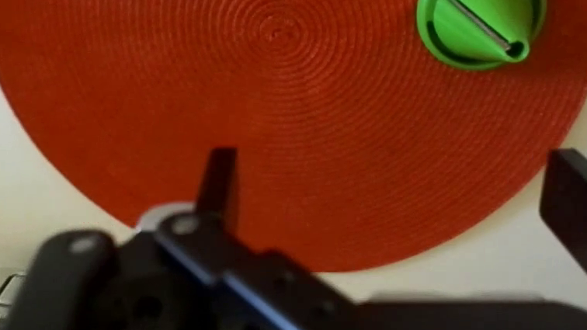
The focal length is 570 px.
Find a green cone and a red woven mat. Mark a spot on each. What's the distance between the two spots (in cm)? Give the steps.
Green cone: at (481, 9), depth ≈ 28.7 cm
Red woven mat: at (254, 112), depth ≈ 37.0 cm
Difference in the image plane ≈ 13.0 cm
Depth difference = 37.0 - 28.7 = 8.3 cm
Straight-line distance = √(difference in the image plane² + depth difference²) = √(13.0² + 8.3²) = 15.4 cm
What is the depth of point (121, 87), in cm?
36.7
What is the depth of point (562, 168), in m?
0.151
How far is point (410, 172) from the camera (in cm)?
38.3
